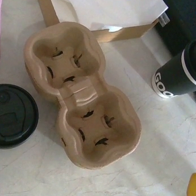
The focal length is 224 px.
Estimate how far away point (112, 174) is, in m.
0.381
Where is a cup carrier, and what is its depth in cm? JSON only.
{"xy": [82, 95], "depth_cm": 31.3}
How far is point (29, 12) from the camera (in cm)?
42.5
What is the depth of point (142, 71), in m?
0.468
